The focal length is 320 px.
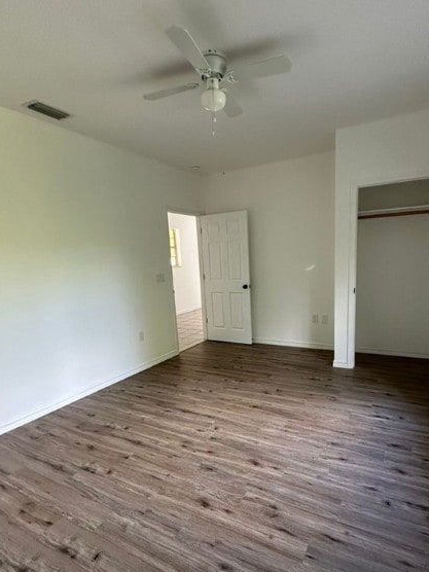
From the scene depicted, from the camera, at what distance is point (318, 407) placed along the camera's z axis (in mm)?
2870

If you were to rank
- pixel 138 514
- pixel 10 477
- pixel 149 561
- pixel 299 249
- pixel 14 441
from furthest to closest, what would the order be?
pixel 299 249 > pixel 14 441 > pixel 10 477 > pixel 138 514 > pixel 149 561

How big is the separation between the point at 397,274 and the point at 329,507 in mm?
3261

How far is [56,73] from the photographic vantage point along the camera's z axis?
2515mm

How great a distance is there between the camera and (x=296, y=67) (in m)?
2.43

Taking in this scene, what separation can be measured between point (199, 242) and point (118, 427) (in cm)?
338

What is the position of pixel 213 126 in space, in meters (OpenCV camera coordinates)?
(0.01, -1.55, 3.40)

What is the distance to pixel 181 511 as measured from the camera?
1.78 meters

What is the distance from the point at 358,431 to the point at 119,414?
2.16 m

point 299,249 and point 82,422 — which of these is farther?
point 299,249

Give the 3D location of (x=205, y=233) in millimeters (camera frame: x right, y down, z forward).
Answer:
(-130, -816, 5403)

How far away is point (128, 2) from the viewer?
6.10 ft

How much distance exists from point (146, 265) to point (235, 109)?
243cm

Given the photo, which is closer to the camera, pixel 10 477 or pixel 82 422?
pixel 10 477

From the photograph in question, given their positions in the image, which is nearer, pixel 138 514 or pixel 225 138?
pixel 138 514

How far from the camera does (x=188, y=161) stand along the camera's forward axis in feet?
15.2

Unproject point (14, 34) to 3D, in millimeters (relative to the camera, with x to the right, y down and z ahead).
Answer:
(-1136, -1423, 2115)

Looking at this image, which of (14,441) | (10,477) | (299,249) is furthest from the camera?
(299,249)

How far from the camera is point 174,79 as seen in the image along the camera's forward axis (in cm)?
257

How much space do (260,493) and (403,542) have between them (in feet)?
2.58

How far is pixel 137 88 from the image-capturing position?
2722mm

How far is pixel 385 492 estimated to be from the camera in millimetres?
1781

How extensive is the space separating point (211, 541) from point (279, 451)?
2.90ft
